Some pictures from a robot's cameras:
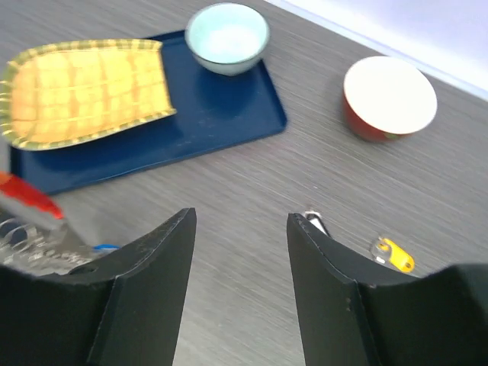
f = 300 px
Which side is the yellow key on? right
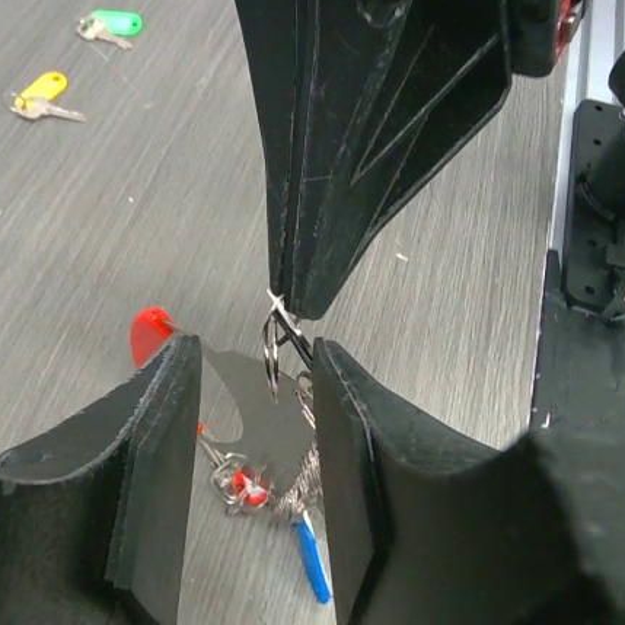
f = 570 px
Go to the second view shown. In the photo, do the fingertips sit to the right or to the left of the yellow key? right
